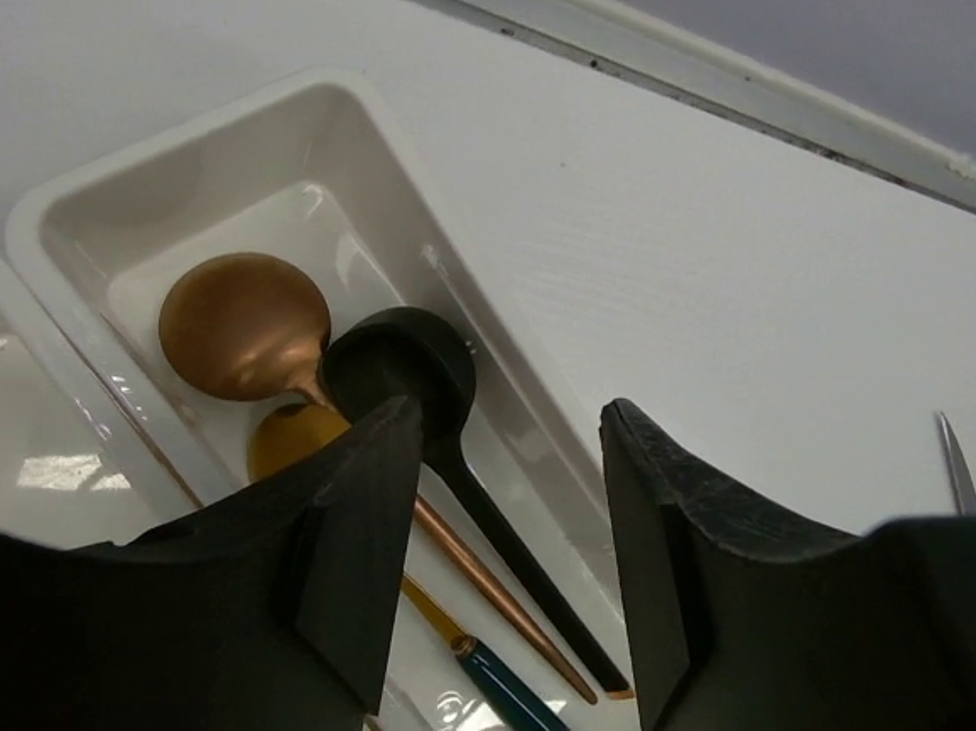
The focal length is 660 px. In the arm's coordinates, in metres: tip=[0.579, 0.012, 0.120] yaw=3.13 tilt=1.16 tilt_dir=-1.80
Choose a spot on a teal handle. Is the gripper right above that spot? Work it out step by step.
Teal handle: pixel (510, 698)
Going straight down, the gripper lands at: (402, 434)
Error right in the image ~ 0.040 m
Error up in the image ~ -0.091 m
Image right, in the arm's axes = (cos(yaw), sin(yaw)) = (cos(3.13), sin(3.13)) = (-1.000, 0.012)
Image up, in the arm's axes = (-sin(yaw), cos(yaw)) = (-0.012, -1.000)
Move = error right * image right + error up * image up = 0.040 * (-1.000, 0.012) + (-0.091) * (-0.012, -1.000) = (-0.039, 0.091) m
Goal = tip + move = (0.579, 0.012) + (-0.039, 0.091) = (0.540, 0.103) m
Distance to move = sqrt((-0.039)**2 + 0.091**2) = 0.099 m
Lined up (within 0.02 m)? 0.099 >= 0.02, so no
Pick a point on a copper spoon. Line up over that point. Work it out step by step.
Copper spoon: pixel (245, 321)
Going straight down, the gripper lands at: (402, 434)
Error right in the image ~ -0.055 m
Error up in the image ~ 0.031 m
Image right, in the arm's axes = (cos(yaw), sin(yaw)) = (cos(3.13), sin(3.13)) = (-1.000, 0.012)
Image up, in the arm's axes = (-sin(yaw), cos(yaw)) = (-0.012, -1.000)
Move = error right * image right + error up * image up = -0.055 * (-1.000, 0.012) + 0.031 * (-0.012, -1.000) = (0.055, -0.032) m
Goal = tip + move = (0.579, 0.012) + (0.055, -0.032) = (0.634, -0.020) m
Distance to move = sqrt(0.055**2 + (-0.032)**2) = 0.064 m
Lined up already (within 0.02 m)? 0.064 >= 0.02, so no
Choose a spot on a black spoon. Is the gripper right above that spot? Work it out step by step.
Black spoon: pixel (402, 351)
Going straight down, the gripper lands at: (402, 434)
Error right in the image ~ -0.009 m
Error up in the image ~ 0.024 m
Image right, in the arm's axes = (cos(yaw), sin(yaw)) = (cos(3.13), sin(3.13)) = (-1.000, 0.012)
Image up, in the arm's axes = (-sin(yaw), cos(yaw)) = (-0.012, -1.000)
Move = error right * image right + error up * image up = -0.009 * (-1.000, 0.012) + 0.024 * (-0.012, -1.000) = (0.009, -0.024) m
Goal = tip + move = (0.579, 0.012) + (0.009, -0.024) = (0.588, -0.012) m
Distance to move = sqrt(0.009**2 + (-0.024)**2) = 0.026 m
Lined up (within 0.02 m)? 0.026 >= 0.02, so no
